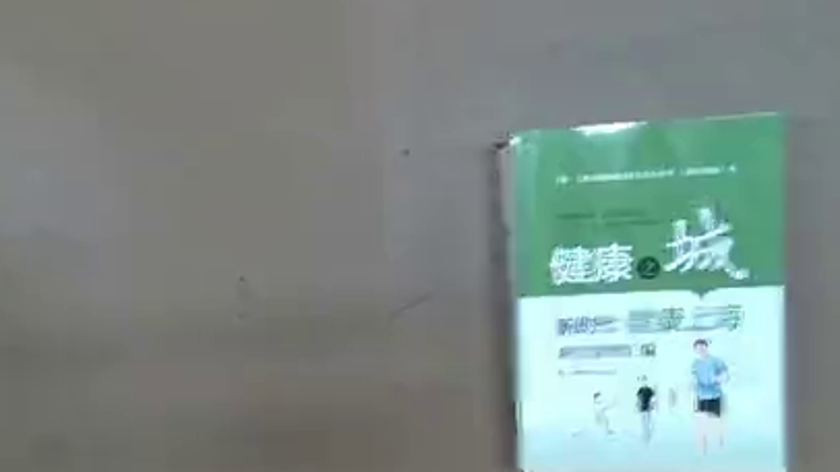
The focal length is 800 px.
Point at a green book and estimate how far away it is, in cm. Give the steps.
Position in the image: (648, 295)
Opposite edges: (510, 297), (786, 295)
Apparent size = √((786 − 510)² + (297 − 295)²) = 276 px
True size ≈ 17.8 cm
Depth = focal length × true size ÷ apparent size = 800 × 17.8 ÷ 276 = 51.6 cm
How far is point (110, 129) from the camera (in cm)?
62.4
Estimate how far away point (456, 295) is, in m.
0.598
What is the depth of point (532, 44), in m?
0.572
